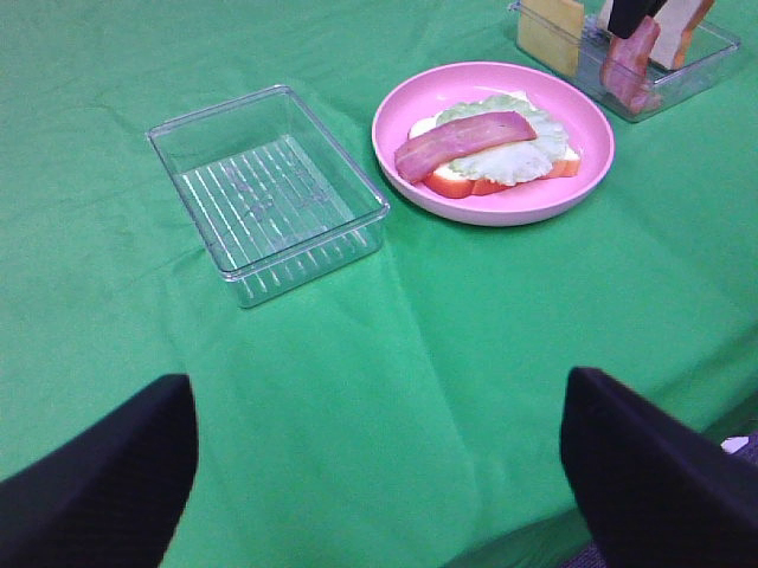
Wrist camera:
The lateral move that lines the hand up with the bacon at 462,136 is 0.081 metres to the right.
The fingertips would draw level with the bacon at 462,136 after a forward move of 0.411 metres.
